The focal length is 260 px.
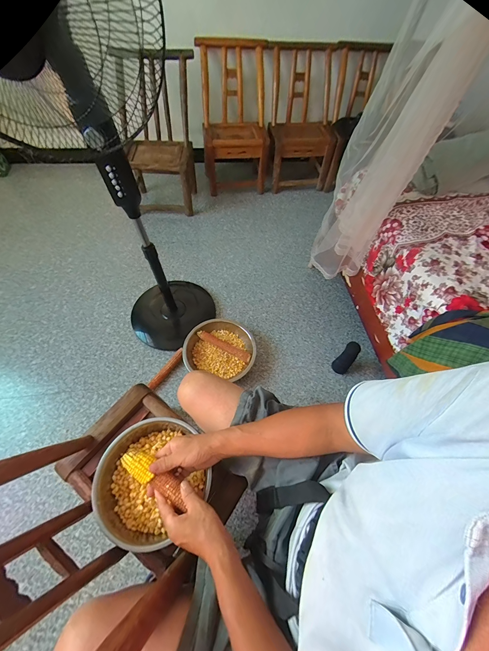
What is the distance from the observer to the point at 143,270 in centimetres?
127.7

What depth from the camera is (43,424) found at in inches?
35.35

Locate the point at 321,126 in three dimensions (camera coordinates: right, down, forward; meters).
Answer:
(0.427, -1.099, 1.441)

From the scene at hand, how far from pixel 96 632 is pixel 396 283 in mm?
970

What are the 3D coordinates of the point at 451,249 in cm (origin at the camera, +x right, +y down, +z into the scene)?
(59.8, -22.0, 75.4)

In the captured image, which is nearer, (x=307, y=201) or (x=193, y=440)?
(x=193, y=440)

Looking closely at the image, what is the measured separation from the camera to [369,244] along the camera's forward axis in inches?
36.58

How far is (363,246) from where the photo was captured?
37.87 inches

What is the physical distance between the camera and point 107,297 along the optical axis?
1.195 metres

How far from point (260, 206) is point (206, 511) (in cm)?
154.6

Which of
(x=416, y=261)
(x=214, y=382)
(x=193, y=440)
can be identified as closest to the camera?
(x=193, y=440)

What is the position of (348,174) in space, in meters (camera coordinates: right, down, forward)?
(0.388, -0.561, 0.971)

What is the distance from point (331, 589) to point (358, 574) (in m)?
0.050

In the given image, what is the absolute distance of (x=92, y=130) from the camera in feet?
1.786

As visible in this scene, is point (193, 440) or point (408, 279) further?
point (408, 279)

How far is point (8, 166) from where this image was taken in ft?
5.353

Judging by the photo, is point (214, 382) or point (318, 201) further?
point (318, 201)

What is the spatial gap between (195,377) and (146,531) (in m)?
0.307

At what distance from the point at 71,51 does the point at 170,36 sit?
110.1 centimetres

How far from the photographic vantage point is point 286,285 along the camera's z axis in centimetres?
129.8

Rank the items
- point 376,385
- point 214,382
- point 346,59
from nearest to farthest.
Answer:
1. point 376,385
2. point 214,382
3. point 346,59

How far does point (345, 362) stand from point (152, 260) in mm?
794

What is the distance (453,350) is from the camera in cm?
60.8
